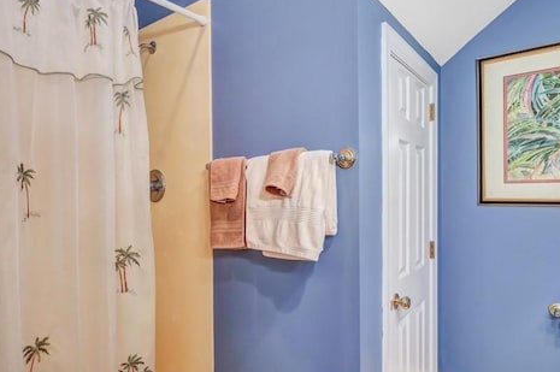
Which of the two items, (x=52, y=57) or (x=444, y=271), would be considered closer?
(x=52, y=57)

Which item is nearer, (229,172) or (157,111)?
(229,172)

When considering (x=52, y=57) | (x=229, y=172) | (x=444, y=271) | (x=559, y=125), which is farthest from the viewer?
(x=444, y=271)

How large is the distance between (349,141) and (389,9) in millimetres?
637

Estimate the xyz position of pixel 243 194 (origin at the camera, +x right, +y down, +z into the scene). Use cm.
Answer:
(-16, 4, 137)

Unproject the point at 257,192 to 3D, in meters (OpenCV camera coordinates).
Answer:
(-0.10, 0.03, 1.34)

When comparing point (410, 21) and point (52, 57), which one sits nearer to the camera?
point (52, 57)

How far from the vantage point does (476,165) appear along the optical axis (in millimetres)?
1938

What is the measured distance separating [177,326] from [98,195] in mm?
900

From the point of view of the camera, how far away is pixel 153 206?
1.76 m

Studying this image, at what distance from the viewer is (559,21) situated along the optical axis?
5.64 feet

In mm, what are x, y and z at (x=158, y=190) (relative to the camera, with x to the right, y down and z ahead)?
(-663, 28, 1730)

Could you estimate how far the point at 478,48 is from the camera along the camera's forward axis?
192 cm

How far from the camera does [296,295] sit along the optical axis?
1.34 meters

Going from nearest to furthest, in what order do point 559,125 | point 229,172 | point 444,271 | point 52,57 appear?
point 52,57, point 229,172, point 559,125, point 444,271

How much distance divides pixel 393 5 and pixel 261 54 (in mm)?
574

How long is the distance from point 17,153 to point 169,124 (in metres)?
0.82

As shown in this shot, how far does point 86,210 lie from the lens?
1152mm

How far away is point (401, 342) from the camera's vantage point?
1496 millimetres

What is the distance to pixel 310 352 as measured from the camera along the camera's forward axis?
4.27ft

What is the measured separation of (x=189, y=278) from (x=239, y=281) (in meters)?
0.32

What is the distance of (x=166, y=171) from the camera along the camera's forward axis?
1711 mm

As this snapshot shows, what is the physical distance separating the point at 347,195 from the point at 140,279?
88 centimetres
